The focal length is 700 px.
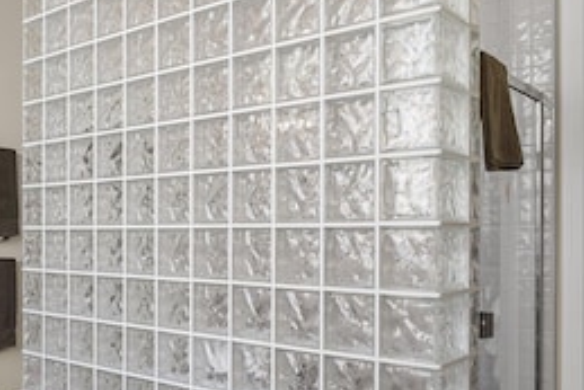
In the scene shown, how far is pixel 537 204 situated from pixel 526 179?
0.10 meters

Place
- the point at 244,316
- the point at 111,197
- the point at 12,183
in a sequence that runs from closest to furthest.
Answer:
the point at 244,316 < the point at 111,197 < the point at 12,183

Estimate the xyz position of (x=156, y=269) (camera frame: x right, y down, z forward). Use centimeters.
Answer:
(-46, 26, 239)

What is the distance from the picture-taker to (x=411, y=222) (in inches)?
68.8

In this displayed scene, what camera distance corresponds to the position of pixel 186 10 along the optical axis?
2.35m

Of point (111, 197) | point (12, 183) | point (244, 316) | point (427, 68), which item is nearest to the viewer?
point (427, 68)

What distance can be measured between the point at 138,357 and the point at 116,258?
370 millimetres

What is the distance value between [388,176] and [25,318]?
1.90 m

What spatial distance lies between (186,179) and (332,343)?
770mm

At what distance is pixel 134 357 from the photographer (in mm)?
2466

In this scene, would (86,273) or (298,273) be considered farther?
(86,273)

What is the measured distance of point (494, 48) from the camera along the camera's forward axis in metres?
2.60

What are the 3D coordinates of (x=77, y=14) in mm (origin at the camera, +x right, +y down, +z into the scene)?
(-826, -691, 2779)

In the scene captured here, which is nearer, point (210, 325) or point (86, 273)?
point (210, 325)

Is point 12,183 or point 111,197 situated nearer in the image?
point 111,197

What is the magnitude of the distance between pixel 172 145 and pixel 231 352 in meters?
0.72

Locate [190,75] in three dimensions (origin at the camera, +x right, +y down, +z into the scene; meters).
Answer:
(-0.33, -0.38, 2.32)

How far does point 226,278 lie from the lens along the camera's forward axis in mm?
2165

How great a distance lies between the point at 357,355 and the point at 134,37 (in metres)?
1.40

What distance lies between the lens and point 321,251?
1.92 m

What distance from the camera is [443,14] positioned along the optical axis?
1.76 meters

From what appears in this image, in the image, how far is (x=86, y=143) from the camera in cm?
271

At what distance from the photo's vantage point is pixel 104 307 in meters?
2.59
